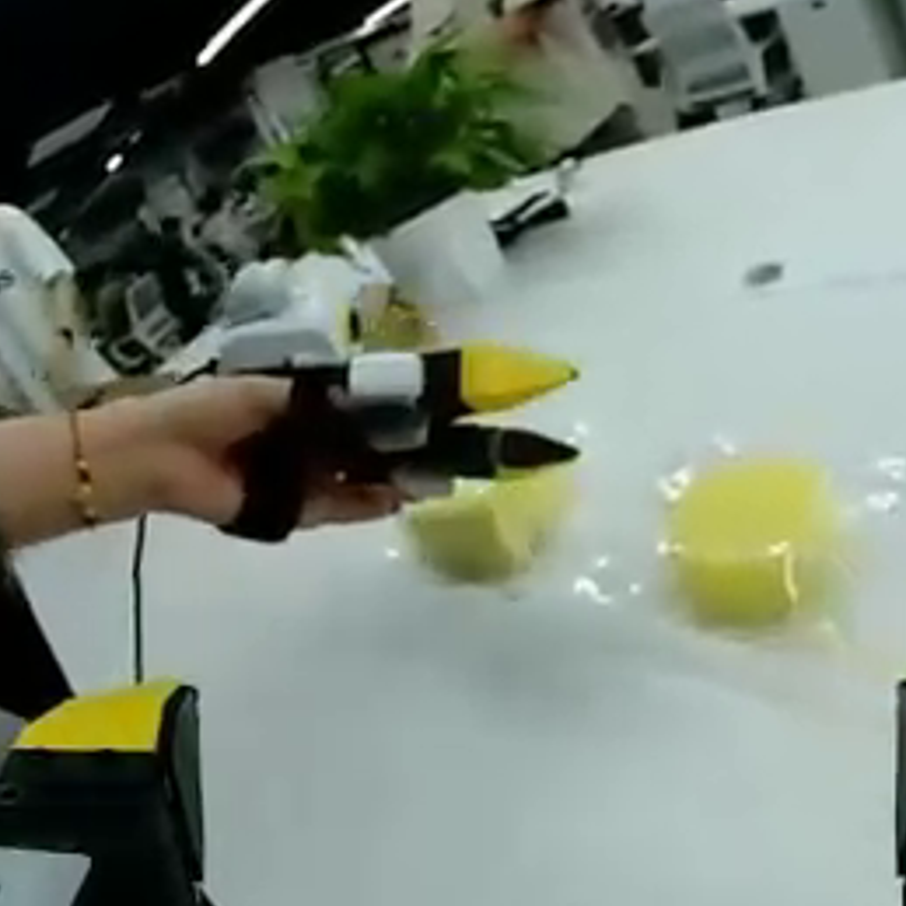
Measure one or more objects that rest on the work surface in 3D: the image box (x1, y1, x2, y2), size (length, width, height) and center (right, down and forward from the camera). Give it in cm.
1. yellow sponge: [665, 458, 847, 626]; [7.7, 6.2, 4.0]; [14.0, 4.6, 31.7] cm

